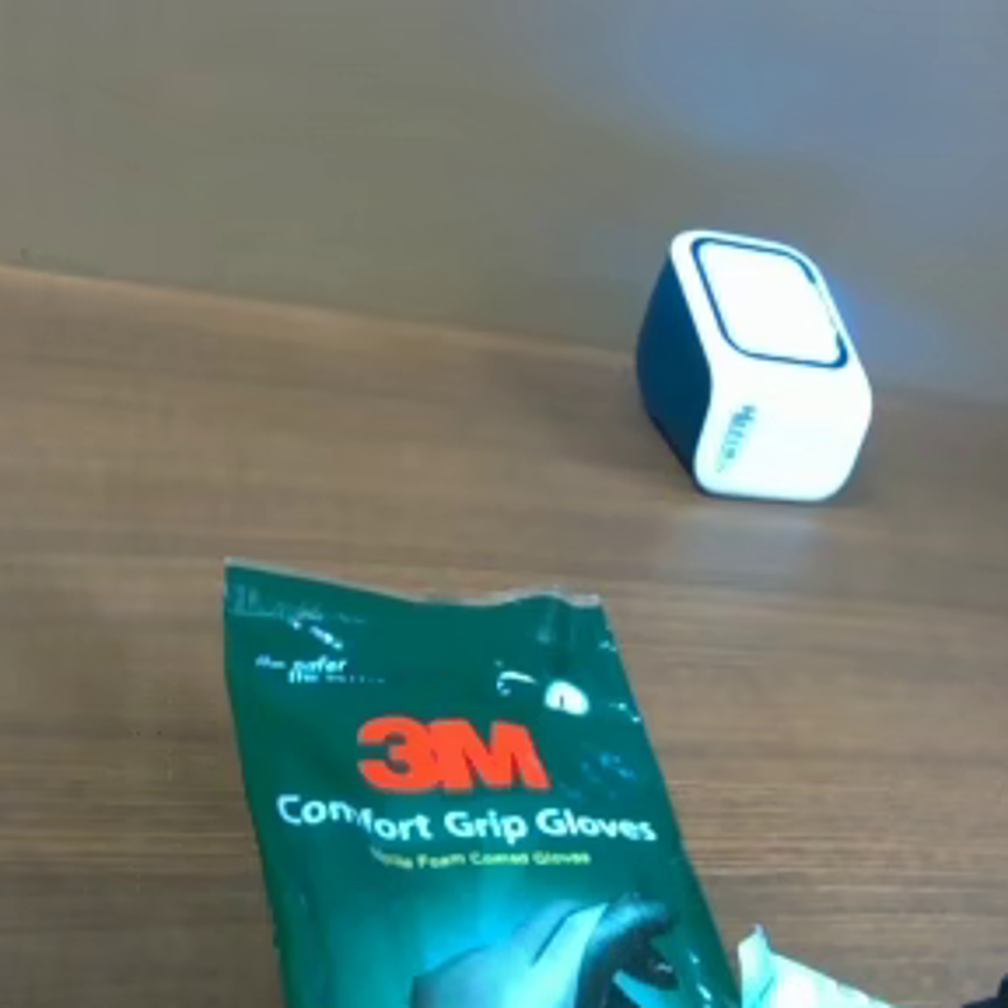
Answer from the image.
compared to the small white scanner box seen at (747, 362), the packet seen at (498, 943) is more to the left in this shot.
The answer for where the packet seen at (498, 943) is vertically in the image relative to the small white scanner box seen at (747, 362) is down.
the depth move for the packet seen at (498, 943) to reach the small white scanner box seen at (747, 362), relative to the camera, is farther
